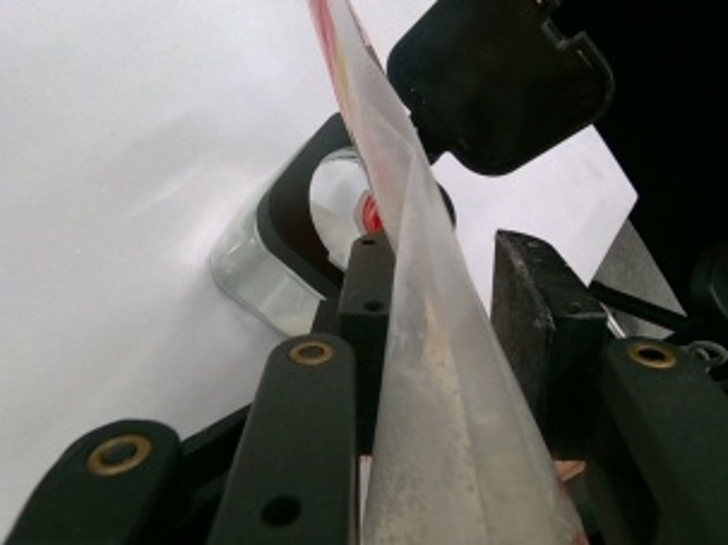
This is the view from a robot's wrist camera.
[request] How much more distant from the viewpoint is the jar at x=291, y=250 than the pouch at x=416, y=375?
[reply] The jar at x=291, y=250 sits 4.4 inches further back.
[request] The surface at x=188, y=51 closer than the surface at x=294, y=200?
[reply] Nope.
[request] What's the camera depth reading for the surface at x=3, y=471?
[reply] 7.8 inches.
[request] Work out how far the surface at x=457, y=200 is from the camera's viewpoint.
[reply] Roughly 13.9 inches from the viewpoint.
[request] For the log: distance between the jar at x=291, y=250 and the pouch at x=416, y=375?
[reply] Around 4.7 inches.
